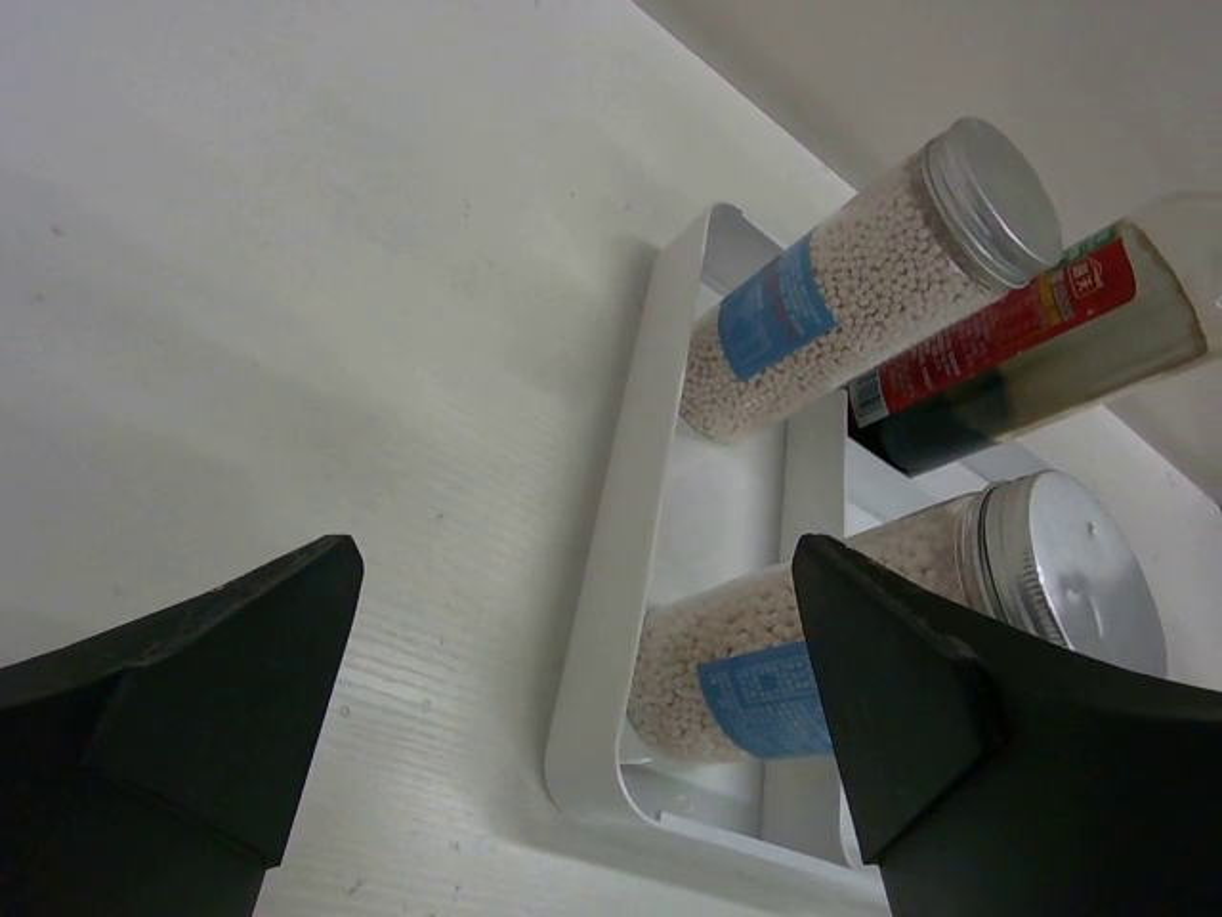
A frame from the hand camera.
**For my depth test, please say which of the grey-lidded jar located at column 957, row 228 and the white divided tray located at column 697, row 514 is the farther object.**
the white divided tray

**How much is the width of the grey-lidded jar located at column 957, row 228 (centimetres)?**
5.4 cm

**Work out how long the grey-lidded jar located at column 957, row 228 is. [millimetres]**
158 mm

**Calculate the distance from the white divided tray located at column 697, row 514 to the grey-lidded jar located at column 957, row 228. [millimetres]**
148 mm

